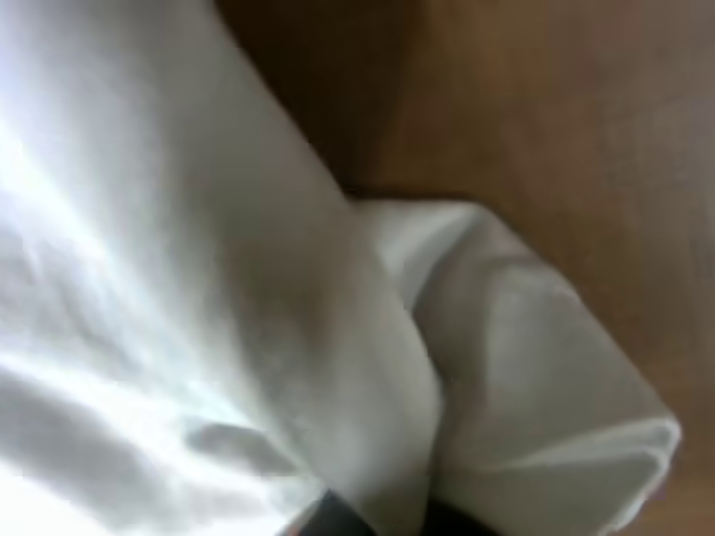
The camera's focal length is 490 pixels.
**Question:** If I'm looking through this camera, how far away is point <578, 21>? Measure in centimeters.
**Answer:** about 5.3 cm

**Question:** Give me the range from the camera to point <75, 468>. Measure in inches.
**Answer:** about 4.3 in

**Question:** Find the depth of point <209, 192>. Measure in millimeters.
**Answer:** about 68 mm

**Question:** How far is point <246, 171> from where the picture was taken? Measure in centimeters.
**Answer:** about 6.6 cm

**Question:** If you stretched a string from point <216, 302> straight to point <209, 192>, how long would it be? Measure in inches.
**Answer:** about 0.7 in

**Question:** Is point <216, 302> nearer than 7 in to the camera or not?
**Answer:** yes

